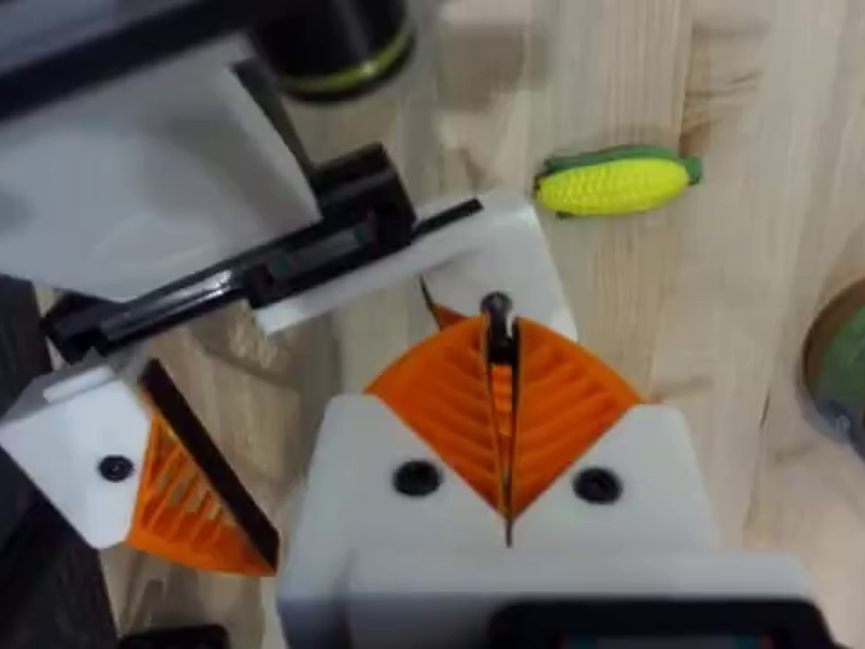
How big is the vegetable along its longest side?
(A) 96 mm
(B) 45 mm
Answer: (A) 96 mm
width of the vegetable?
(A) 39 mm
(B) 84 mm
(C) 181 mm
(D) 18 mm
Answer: (A) 39 mm
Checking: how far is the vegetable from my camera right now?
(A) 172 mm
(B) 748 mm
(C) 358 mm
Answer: (C) 358 mm
